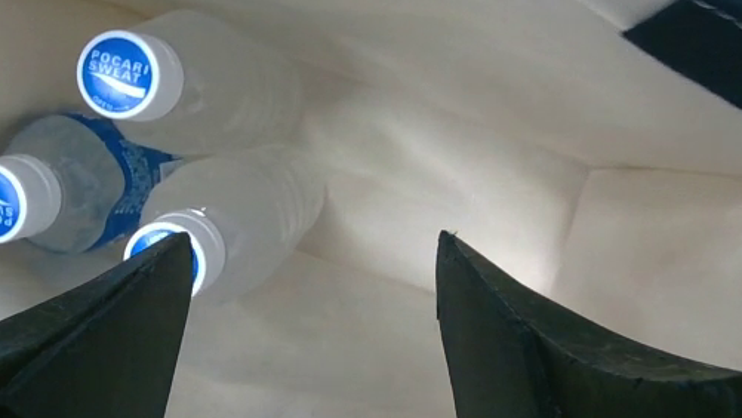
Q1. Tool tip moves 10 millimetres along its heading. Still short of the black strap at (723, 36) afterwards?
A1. Yep.

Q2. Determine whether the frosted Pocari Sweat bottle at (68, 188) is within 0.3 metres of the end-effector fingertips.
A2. Yep.

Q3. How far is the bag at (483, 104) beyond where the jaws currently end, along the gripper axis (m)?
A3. 0.17 metres.

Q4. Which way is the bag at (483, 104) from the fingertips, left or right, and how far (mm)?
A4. 94 millimetres right.

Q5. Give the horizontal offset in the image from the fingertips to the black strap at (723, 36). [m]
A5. 0.10 metres right.

